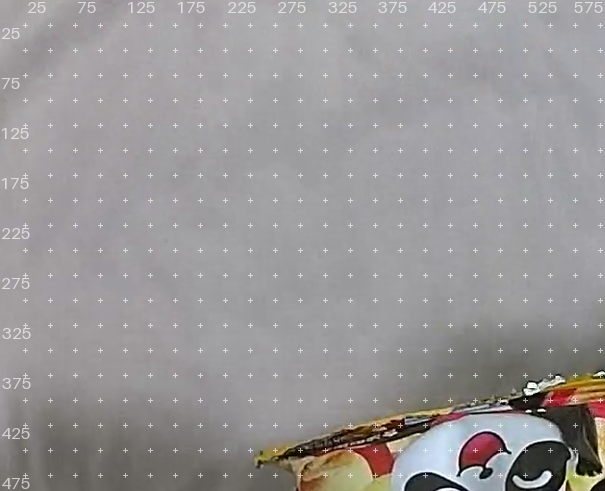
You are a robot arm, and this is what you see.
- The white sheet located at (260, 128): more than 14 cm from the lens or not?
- yep
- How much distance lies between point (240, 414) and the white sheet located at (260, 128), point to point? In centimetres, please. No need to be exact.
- ~12 cm
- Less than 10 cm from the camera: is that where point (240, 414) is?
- nope
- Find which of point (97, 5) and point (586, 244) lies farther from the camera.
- point (97, 5)
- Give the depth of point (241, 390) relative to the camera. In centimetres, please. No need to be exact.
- ~22 cm
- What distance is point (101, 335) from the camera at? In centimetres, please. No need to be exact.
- ~24 cm
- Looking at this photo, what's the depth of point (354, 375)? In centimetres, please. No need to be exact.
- ~21 cm
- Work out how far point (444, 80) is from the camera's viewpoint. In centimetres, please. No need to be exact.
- ~24 cm
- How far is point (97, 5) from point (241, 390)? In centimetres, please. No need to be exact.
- ~22 cm
